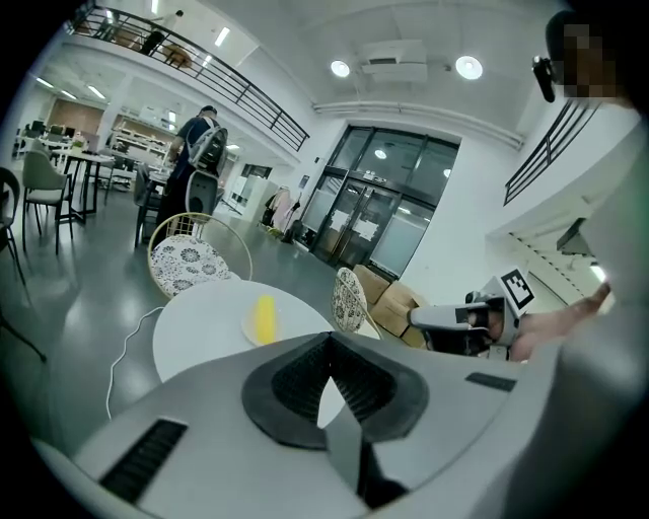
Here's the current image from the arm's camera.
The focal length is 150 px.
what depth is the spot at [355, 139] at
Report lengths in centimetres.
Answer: 426.2 cm
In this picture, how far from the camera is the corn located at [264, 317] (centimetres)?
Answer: 36.7 cm
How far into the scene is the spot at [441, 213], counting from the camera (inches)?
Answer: 108.8 in
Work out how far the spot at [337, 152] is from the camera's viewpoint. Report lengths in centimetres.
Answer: 447.9 cm
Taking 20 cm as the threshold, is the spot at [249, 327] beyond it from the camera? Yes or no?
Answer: yes
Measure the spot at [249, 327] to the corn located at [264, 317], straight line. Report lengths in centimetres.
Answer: 4.7 cm
